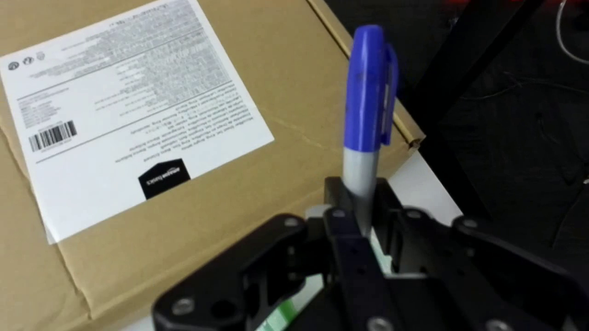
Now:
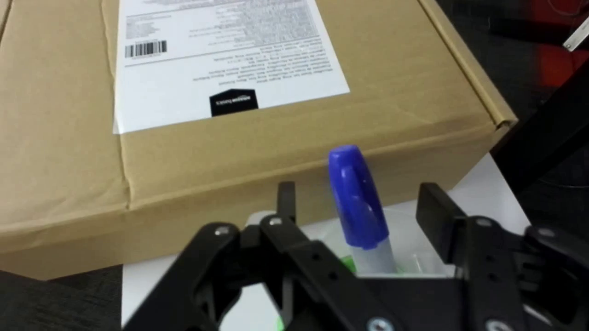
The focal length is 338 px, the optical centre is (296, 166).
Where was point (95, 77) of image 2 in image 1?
[7, 182]
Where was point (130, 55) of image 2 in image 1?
[38, 147]
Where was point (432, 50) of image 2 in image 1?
[341, 76]
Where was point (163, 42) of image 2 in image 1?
[69, 123]
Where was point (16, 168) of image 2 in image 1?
out of view
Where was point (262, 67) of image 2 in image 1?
[182, 130]
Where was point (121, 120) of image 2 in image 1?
[52, 226]
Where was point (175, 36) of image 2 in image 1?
[80, 113]
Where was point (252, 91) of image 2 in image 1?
[179, 161]
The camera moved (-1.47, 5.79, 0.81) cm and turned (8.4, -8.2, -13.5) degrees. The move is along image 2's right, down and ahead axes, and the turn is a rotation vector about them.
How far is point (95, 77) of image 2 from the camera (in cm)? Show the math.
Same point in image 1: (7, 182)
Lens distortion: small
Without the rotation = (7, 182) rotated by (-8.4, 8.2, 13.5) degrees = (79, 171)
Shift in y = 171 - 77 = 94 px
Pixels from centre = 171 - 166 = 5 px
Depth = (focal length × move down - pixels from centre × move ahead) / shift = (338 × 5.79 - 5 × 0.81) / 94 = (1957.02 - 4.05) / 94 = 1952.97 / 94 = 20.8 cm
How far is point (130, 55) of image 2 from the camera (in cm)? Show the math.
Same point in image 1: (38, 147)
Lens distortion: small
Without the rotation = (38, 147) rotated by (-8.4, 8.2, 13.5) degrees = (114, 147)
Shift in y = 147 - 55 = 92 px
Pixels from centre = 147 - 166 = -19 px
Depth = (focal length × move down - pixels from centre × move ahead) / shift = (338 × 5.79 - (-19) × 0.81) / 92 = (1957.02 - (-15.39)) / 92 = 1972.41 / 92 = 21.4 cm
